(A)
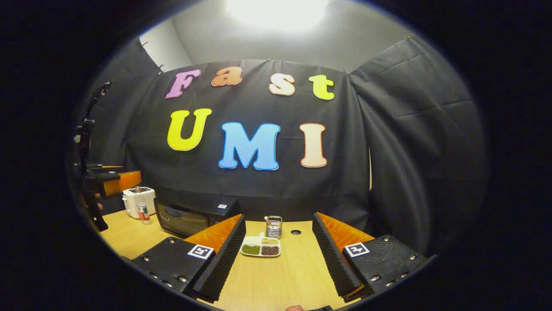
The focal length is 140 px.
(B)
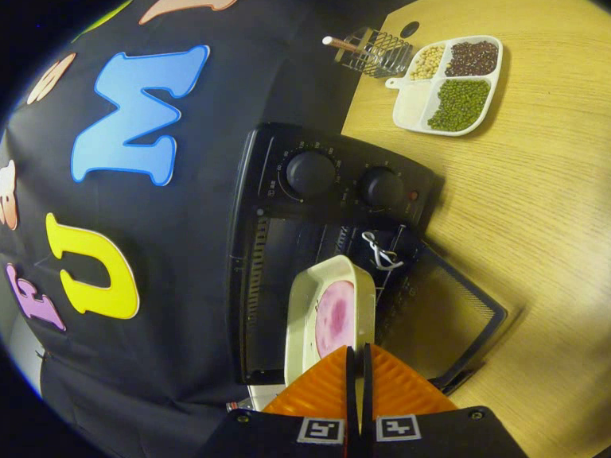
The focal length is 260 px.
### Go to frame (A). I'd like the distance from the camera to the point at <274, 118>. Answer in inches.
Close to 31.2 inches.

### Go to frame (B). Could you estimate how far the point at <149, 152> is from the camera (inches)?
17.4 inches from the camera.

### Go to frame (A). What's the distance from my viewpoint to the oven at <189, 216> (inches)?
About 15.4 inches.

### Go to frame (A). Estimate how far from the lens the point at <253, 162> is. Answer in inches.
Close to 29.6 inches.

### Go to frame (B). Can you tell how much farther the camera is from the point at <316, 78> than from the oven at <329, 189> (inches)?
By about 9.2 inches.

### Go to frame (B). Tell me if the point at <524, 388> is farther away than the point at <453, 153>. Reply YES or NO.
NO

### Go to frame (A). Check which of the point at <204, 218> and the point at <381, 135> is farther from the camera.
My answer is the point at <381, 135>.

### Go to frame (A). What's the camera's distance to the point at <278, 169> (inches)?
30.1 inches.

